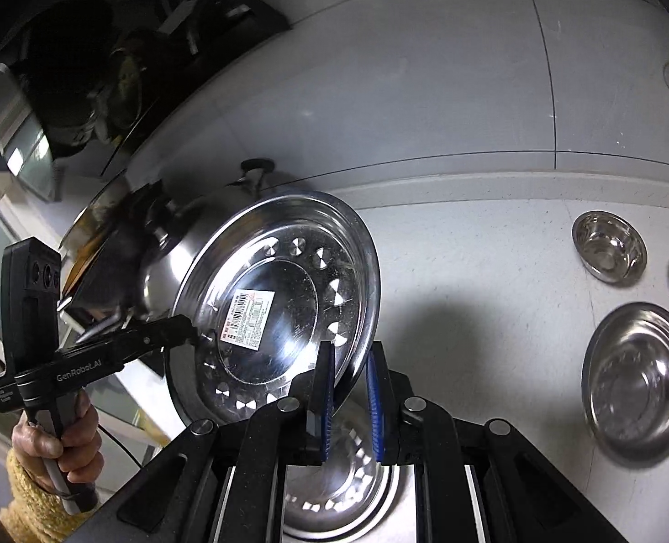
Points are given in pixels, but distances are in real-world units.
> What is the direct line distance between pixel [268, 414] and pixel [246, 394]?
They're about 0.097 meters apart.
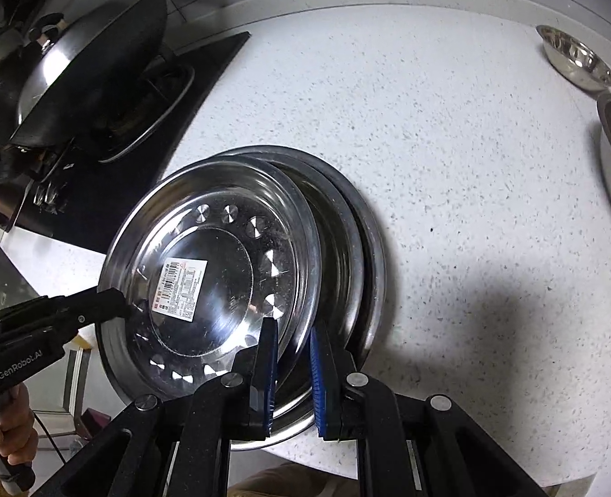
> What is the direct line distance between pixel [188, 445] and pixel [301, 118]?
They're about 0.235 meters apart.
